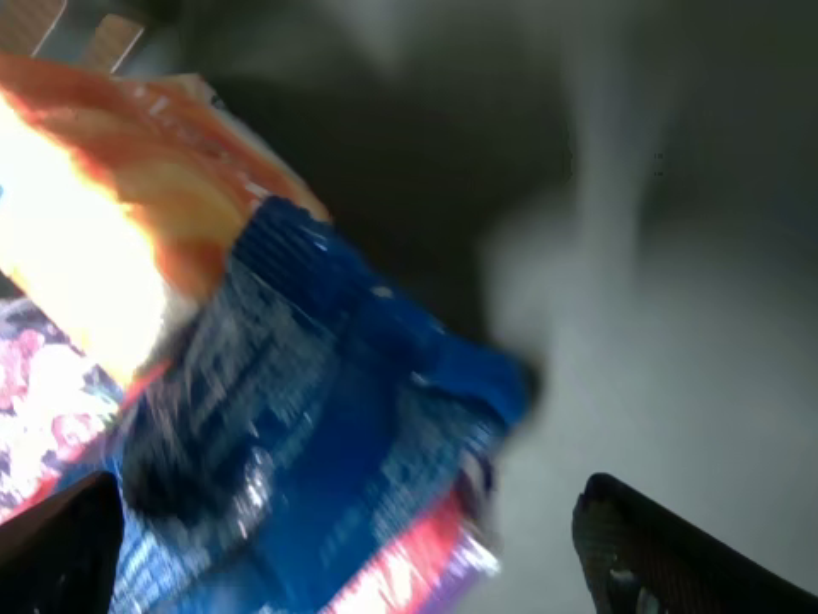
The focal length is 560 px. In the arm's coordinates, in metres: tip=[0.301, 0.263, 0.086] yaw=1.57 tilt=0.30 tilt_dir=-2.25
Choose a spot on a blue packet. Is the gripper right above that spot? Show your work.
Blue packet: pixel (290, 446)
Where the gripper would land: (340, 504)
Error right in the image ≈ -0.006 m
Error up in the image ≈ 0.016 m
Image right, in the arm's axes = (cos(yaw), sin(yaw)) = (cos(1.57), sin(1.57)) = (0.001, 1.000)
Image up, in the arm's axes = (-sin(yaw), cos(yaw)) = (-1.000, 0.001)
Move = error right * image right + error up * image up = -0.006 * (0.001, 1.000) + 0.016 * (-1.000, 0.001) = (-0.016, -0.006) m
New position = tip + move = (0.301, 0.263) + (-0.016, -0.006) = (0.285, 0.257) m
Length of the move = sqrt((-0.016)^2 + (-0.006)^2) = 0.017 m
Lined up (within 0.02 m)? 0.017 < 0.02, so yes
